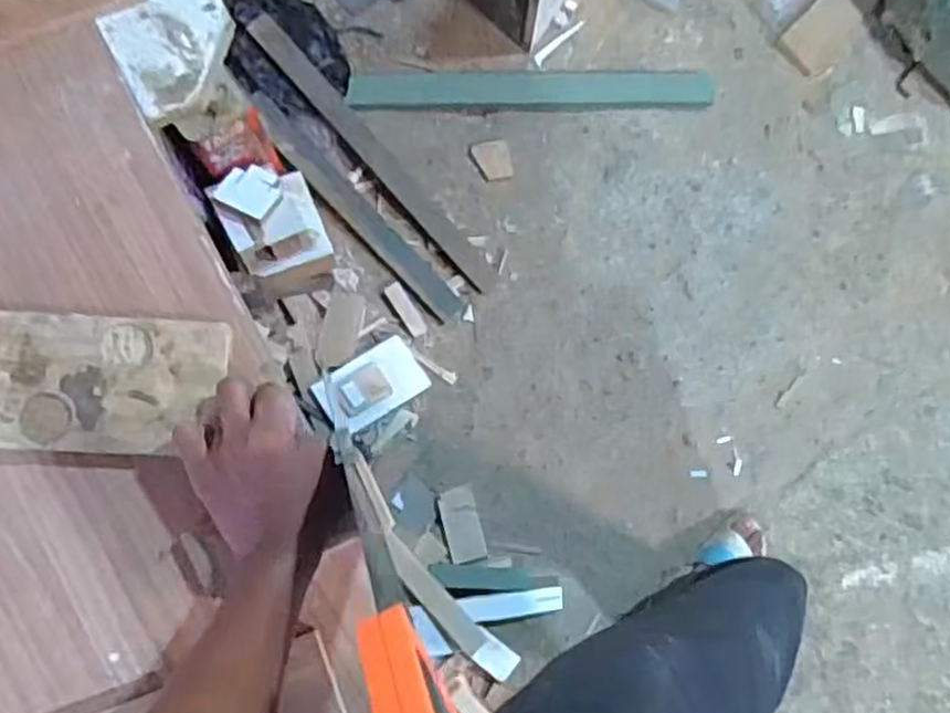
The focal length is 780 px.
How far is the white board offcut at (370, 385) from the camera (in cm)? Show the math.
Opposite edges: (325, 415), (416, 359)
Physical span: about 17.4 cm
Apparent span = sqrt((416 - 325)^2 + (415 - 359)^2) = 107 px
Depth = focal length * physical span / apparent span = 780 * 17.4 / 107 = 126.8 cm
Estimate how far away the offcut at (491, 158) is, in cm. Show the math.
Opposite edges: (470, 157), (511, 157)
Physical span: about 7.3 cm
Apparent span = 511 - 470 = 41 px
Depth = focal length * physical span / apparent span = 780 * 7.3 / 41 = 138.9 cm
